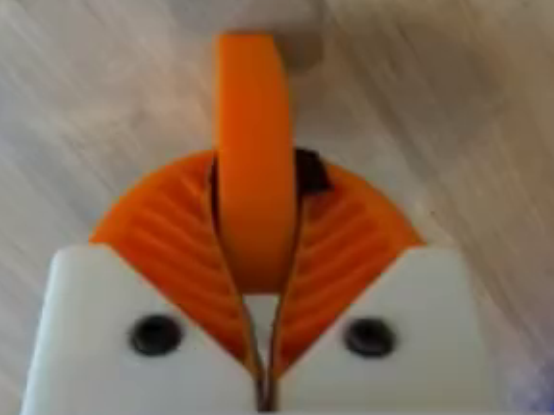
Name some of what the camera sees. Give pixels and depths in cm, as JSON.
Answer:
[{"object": "small orange ribbed plastic wedge", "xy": [254, 143], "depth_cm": 18.1}]

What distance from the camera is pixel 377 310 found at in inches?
5.35

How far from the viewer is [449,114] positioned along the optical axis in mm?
253

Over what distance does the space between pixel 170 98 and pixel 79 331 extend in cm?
12.3

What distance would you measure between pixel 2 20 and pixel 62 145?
0.05 m

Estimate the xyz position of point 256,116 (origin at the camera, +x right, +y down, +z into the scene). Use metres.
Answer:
(-0.005, -0.024, 0.185)

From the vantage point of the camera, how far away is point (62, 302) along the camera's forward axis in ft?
0.44

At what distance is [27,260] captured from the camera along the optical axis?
257mm

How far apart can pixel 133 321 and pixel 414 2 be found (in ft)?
0.50

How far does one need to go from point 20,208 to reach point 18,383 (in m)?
0.08

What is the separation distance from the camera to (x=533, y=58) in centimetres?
24.7

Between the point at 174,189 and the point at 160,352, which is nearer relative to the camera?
the point at 160,352

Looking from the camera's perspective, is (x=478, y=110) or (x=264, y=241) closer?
(x=264, y=241)

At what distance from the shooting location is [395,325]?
132mm

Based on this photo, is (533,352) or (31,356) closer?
(31,356)

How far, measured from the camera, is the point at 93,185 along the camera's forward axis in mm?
246

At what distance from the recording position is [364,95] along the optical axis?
24.5 cm

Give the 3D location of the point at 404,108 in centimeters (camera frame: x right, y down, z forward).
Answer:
(4.5, -3.5, 24.9)
